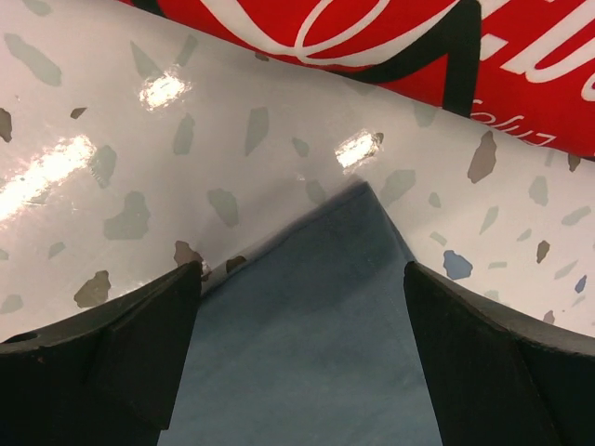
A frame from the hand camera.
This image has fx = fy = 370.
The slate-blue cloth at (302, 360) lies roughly 5.8 cm from the fingertips.
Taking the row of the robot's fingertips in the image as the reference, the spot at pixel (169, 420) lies below it.
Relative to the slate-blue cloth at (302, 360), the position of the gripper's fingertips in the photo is higher.
